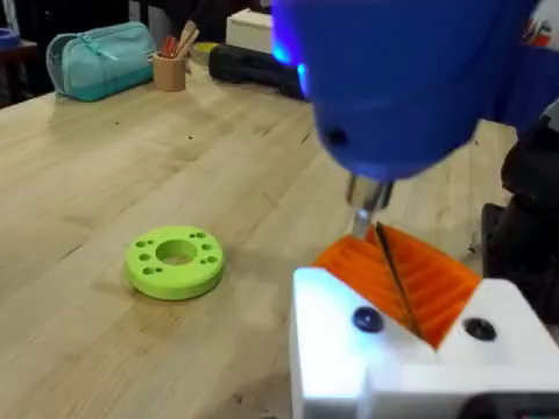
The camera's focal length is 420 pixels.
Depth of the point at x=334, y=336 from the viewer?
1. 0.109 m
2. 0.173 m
1.
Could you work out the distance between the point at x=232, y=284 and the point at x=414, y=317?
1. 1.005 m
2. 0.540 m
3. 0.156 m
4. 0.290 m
4.
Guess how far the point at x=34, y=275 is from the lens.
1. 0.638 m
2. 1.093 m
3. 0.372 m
3.
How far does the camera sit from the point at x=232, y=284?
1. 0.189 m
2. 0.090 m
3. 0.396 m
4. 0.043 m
3.
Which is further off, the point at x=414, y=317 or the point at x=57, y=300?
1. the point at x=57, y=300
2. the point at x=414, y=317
1.
